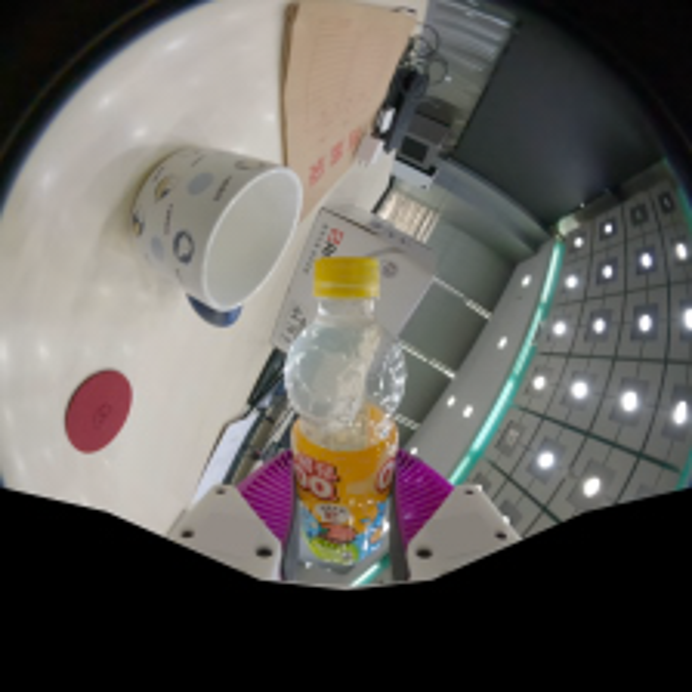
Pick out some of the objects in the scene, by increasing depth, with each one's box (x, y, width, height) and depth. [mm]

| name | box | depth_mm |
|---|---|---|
| white mug | [133, 148, 170, 164] | 100 |
| white cardboard box | [272, 204, 164, 148] | 425 |

